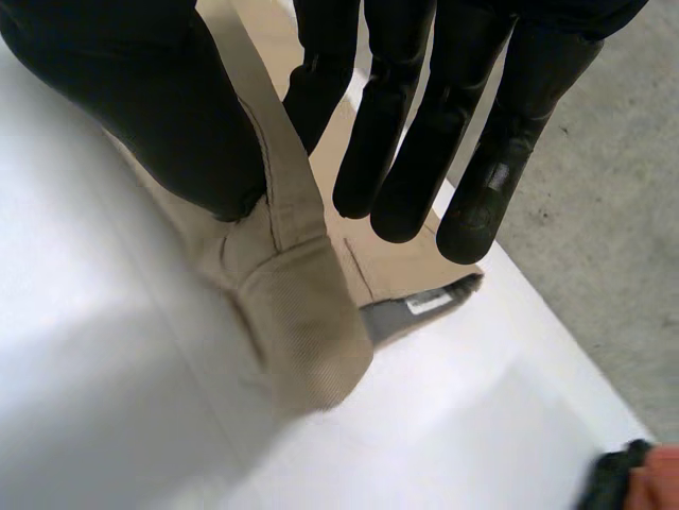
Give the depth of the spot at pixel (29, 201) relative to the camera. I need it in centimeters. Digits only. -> 20.6
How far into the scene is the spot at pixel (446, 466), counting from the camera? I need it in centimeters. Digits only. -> 27.3
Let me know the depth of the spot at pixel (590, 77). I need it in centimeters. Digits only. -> 54.0
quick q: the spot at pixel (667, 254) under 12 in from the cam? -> No.
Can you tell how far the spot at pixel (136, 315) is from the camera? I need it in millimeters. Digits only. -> 205
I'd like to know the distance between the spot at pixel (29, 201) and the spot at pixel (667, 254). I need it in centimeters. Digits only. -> 65.0
